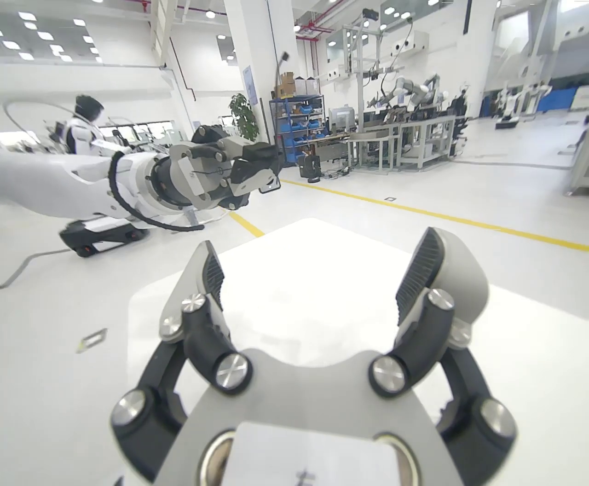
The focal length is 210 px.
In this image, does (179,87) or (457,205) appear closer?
(457,205)

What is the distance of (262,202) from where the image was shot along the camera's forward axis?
10.551ft

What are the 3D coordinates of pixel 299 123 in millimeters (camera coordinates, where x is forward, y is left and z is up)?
(4665, 292, 2383)

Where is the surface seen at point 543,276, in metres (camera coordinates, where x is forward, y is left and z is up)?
(1.240, -1.401, -0.296)

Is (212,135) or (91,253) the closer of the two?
(212,135)

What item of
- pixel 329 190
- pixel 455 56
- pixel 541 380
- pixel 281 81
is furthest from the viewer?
pixel 455 56

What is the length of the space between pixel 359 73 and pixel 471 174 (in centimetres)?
263.9

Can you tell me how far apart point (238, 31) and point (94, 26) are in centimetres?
382.6

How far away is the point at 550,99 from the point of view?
4819mm

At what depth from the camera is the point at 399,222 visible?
208.9 centimetres

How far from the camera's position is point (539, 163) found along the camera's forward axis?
9.856 feet

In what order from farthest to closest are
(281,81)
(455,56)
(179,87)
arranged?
(179,87), (455,56), (281,81)

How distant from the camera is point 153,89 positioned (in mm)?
5655

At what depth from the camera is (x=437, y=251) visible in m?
0.079

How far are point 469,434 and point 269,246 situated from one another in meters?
0.631

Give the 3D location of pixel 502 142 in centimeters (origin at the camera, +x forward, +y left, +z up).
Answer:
(429.4, -398.9, 177.9)

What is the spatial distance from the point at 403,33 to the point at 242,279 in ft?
23.881

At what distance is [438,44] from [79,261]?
26.662 ft

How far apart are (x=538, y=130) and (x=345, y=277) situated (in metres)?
6.840

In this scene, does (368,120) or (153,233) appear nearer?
(153,233)

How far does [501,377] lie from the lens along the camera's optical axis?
0.895 feet

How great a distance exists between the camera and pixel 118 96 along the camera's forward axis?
5250 mm

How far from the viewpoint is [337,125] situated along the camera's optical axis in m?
4.037
